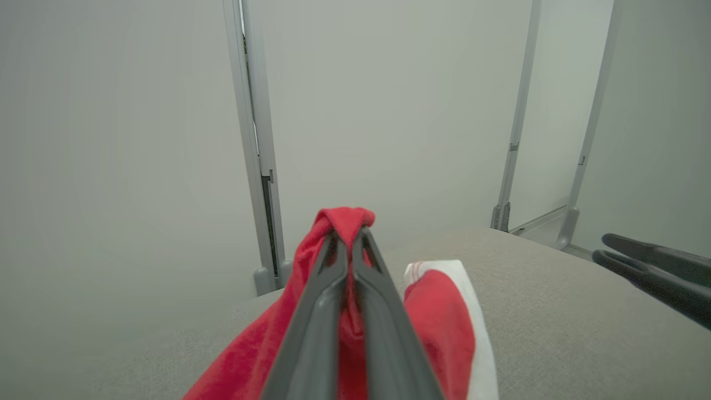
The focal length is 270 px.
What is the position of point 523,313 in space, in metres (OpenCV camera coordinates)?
(0.241, 0.147, 0.387)

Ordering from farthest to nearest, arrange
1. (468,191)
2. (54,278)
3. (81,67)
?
(468,191), (54,278), (81,67)

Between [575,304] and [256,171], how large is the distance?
679mm

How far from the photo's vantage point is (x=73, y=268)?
1.710 ft

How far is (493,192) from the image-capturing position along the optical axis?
1.185 meters

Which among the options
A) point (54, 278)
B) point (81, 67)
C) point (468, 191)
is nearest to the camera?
point (81, 67)

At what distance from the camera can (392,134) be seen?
0.823m

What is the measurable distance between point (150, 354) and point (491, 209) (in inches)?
49.42

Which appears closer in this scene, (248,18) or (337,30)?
(248,18)

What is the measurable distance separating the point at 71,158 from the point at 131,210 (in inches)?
5.29

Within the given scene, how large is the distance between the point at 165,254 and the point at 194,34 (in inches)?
18.44

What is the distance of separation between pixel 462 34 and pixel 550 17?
395 mm

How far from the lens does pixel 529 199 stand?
48.88 inches

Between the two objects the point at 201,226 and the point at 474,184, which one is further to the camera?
the point at 474,184

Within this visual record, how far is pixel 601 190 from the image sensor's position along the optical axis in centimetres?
97.9

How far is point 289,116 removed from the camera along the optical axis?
655mm

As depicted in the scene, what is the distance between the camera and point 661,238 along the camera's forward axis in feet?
2.689

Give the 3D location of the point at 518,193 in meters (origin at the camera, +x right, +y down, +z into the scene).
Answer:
(0.712, -0.084, 1.189)

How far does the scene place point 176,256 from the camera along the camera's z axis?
62.2 centimetres

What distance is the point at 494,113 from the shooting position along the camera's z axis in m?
1.022

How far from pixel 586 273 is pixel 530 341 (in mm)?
268

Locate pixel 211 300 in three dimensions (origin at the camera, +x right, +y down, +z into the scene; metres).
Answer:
(-0.376, 0.228, 0.695)

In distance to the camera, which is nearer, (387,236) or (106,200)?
(106,200)
